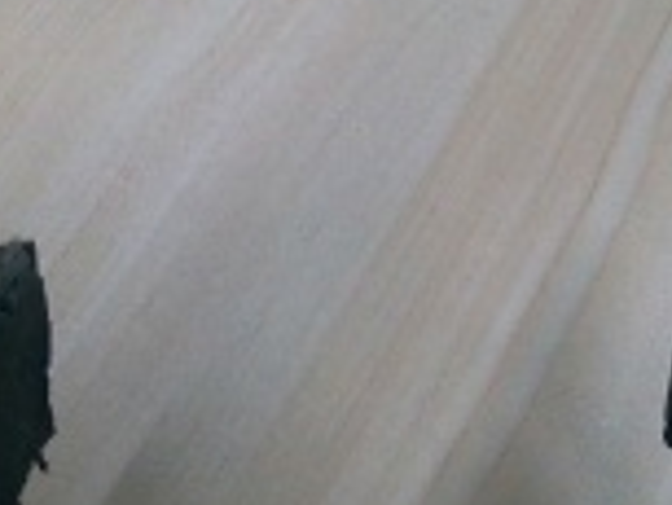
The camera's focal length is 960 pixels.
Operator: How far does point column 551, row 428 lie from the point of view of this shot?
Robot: Roughly 0.130 m.
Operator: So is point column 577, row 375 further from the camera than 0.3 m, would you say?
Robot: Nope.
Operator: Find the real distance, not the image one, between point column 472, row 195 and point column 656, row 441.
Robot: Roughly 0.043 m.
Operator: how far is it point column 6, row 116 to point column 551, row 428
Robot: Roughly 0.093 m.
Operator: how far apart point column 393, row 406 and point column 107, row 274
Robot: Roughly 0.044 m.
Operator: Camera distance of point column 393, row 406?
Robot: Roughly 0.130 m.
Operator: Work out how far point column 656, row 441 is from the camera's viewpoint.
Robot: Roughly 0.130 m.
